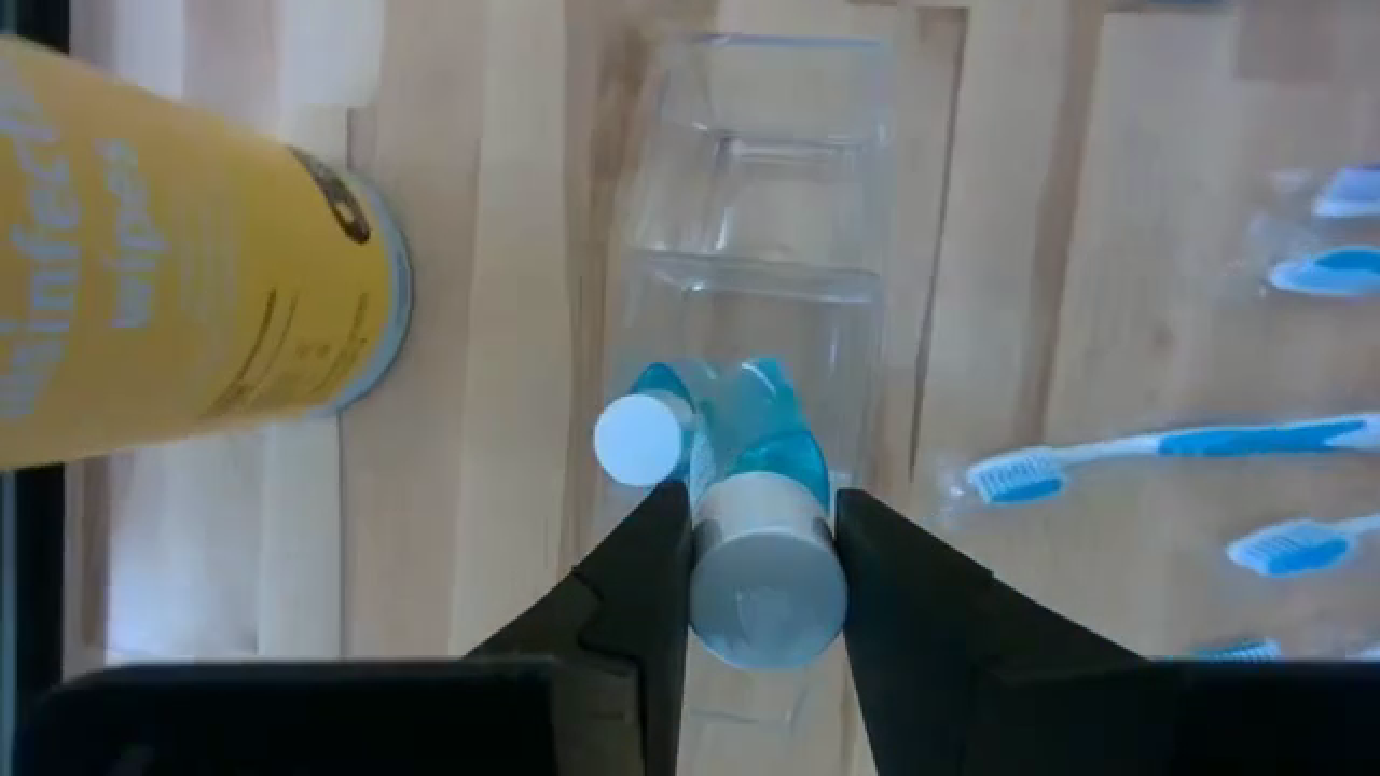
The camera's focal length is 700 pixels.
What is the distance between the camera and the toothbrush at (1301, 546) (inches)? 9.5 inches
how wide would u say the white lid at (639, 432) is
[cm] 2.5 centimetres
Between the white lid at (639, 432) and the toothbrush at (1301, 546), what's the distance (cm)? 23.9 centimetres
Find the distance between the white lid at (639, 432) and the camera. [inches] 7.3 inches
